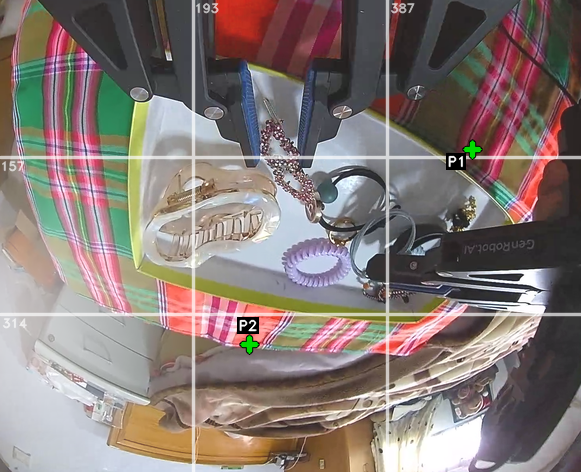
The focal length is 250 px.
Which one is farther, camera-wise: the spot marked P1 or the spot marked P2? The spot marked P2.
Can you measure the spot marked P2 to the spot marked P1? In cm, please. 32.0 cm.
